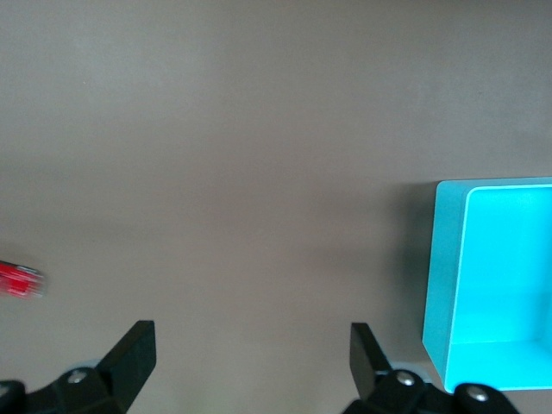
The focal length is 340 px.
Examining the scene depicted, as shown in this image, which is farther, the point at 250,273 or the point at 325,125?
the point at 250,273

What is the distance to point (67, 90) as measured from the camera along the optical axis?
18.80 inches

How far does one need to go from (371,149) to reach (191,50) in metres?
0.300

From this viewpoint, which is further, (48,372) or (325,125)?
(48,372)

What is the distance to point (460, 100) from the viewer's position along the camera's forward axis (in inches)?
19.48

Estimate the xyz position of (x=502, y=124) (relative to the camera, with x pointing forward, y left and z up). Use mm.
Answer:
(505, -343, 129)

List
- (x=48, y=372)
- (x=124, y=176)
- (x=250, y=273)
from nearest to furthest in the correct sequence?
(x=124, y=176), (x=250, y=273), (x=48, y=372)

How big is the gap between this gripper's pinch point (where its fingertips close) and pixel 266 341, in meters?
0.463

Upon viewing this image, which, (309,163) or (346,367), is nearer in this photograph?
(309,163)

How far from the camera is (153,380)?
609 millimetres

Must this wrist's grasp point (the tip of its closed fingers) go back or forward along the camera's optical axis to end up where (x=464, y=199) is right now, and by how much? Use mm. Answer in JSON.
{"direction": "forward", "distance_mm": 270}

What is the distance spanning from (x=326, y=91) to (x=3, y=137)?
0.485m

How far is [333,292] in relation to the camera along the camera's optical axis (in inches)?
22.47

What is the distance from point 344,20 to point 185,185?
0.333 metres

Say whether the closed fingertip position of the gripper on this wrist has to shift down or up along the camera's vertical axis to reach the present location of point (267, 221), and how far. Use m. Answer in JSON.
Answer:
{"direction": "up", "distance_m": 0.040}

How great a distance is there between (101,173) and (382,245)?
0.460 meters

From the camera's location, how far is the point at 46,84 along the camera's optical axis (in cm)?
47.5

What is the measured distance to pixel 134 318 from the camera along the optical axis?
575mm

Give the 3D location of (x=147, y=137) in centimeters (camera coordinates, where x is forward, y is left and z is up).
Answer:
(49.7, 19.6, 10.6)

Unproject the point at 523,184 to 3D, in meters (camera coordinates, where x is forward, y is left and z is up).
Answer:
(0.454, -0.336, 0.034)

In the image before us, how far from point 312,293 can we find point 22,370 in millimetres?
539

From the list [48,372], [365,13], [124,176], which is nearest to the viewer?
[365,13]

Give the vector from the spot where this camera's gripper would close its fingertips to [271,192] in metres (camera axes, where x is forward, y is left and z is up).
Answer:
(0.360, 0.000, 0.085)

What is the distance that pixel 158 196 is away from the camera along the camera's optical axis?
52.0 cm

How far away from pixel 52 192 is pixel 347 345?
0.554 metres

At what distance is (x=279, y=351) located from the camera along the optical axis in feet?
1.964

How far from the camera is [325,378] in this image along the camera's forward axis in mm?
616
